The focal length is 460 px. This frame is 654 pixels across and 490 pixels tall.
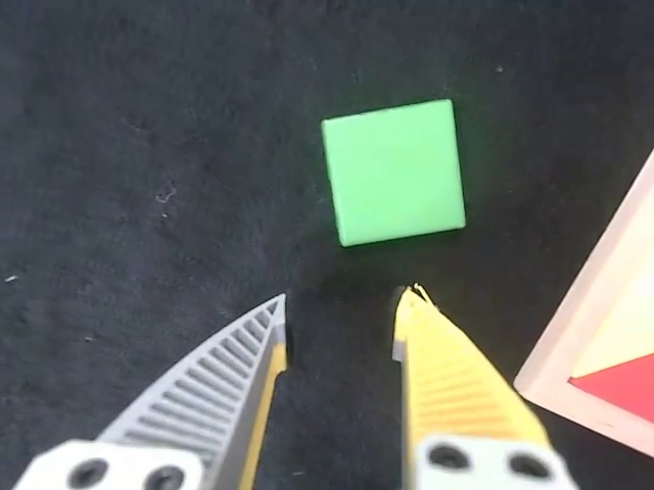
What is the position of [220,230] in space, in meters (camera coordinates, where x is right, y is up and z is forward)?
(-0.029, 0.003, 0.139)

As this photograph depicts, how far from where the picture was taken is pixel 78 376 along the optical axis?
0.148 m

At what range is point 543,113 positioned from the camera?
0.133 metres

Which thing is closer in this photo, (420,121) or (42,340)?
(420,121)

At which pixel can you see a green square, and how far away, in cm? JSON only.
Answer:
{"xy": [393, 172], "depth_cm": 12.6}

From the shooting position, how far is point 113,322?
0.474 feet

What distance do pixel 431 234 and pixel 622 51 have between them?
73mm

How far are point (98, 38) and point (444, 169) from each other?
10.1 centimetres

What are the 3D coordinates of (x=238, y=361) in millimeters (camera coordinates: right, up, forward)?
(-17, -27, 101)

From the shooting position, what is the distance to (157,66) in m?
0.130

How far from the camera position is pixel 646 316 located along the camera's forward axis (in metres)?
0.139

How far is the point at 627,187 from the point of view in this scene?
0.450 feet

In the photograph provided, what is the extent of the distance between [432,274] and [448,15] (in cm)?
7.3

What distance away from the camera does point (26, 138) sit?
0.134m

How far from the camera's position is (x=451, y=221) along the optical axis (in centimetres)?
12.8

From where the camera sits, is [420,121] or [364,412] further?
[364,412]

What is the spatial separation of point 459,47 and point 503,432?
0.327ft
